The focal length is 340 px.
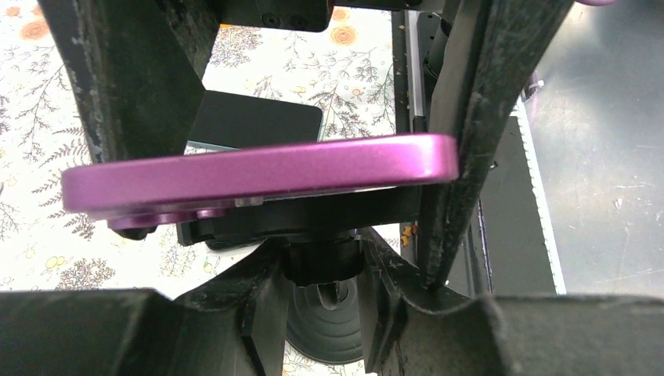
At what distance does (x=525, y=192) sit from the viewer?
0.343 m

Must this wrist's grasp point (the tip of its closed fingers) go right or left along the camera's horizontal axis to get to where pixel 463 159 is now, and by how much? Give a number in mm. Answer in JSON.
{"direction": "right", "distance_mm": 27}

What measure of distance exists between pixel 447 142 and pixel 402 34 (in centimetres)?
43.9

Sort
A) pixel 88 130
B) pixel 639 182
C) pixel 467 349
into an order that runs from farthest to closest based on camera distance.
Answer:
pixel 639 182 → pixel 88 130 → pixel 467 349

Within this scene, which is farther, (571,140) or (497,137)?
(571,140)

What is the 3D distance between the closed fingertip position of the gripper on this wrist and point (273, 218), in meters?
0.053

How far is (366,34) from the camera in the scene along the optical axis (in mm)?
441

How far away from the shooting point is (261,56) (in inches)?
16.66

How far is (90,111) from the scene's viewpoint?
0.233 ft

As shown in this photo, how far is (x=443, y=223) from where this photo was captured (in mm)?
69

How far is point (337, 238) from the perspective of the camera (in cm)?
11.2

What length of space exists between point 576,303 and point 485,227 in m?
0.319

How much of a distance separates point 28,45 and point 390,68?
461 mm

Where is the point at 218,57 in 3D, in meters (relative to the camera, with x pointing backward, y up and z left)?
(-0.421, 0.169, 0.145)

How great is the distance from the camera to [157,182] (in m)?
0.056

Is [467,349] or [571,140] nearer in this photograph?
[467,349]

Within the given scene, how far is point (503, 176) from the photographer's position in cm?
35.0

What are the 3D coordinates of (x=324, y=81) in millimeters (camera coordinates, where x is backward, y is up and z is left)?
(-406, 132, 11)

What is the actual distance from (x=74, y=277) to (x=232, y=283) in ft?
1.021

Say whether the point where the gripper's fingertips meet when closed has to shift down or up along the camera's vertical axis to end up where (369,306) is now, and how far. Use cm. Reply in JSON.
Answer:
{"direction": "down", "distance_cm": 1.9}

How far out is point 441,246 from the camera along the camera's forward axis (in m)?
0.071

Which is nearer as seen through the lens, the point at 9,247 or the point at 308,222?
the point at 308,222

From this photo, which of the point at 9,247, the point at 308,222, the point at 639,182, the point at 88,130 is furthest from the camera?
the point at 639,182

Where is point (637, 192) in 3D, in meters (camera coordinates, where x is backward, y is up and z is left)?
(-0.345, -0.001, -0.315)

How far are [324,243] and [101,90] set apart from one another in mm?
72

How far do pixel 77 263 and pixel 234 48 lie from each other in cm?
29.7

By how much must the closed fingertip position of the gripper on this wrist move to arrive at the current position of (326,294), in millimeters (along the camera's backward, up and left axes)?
(23, -20, 0)
